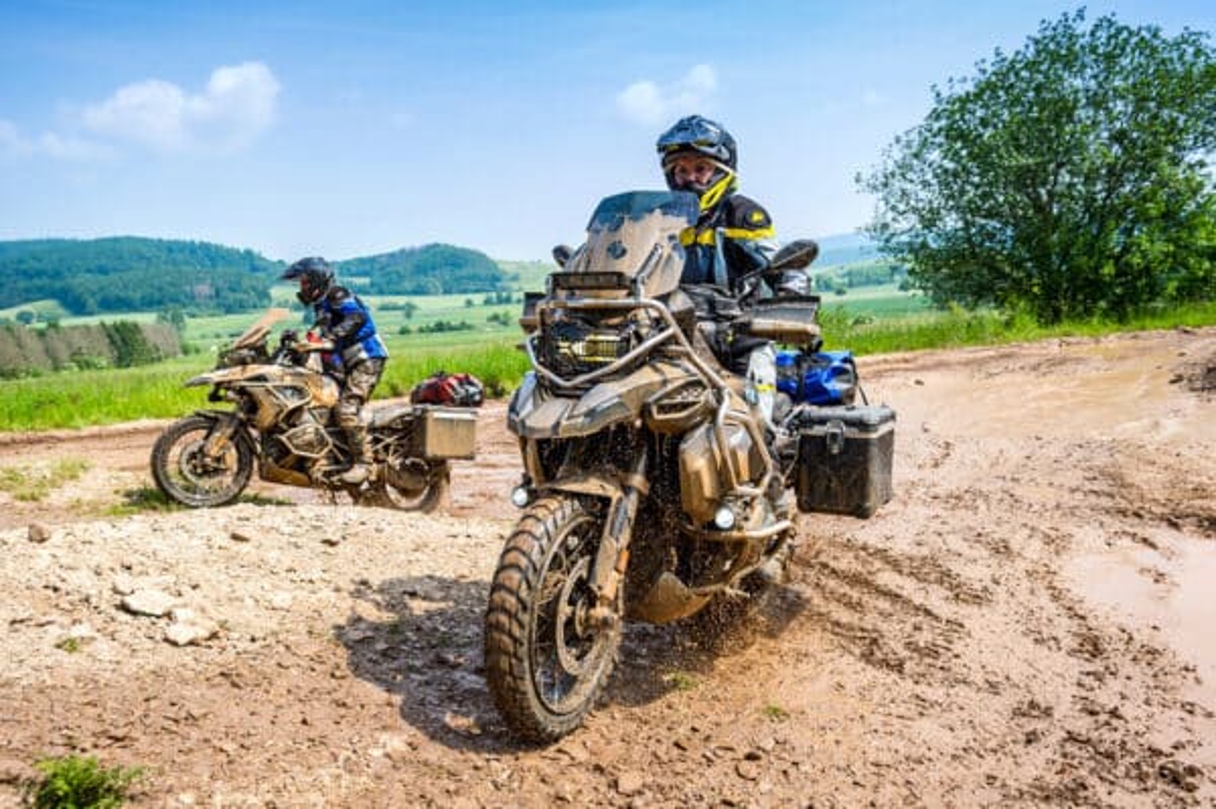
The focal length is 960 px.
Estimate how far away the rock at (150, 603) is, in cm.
479.7
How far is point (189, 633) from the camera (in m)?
4.570
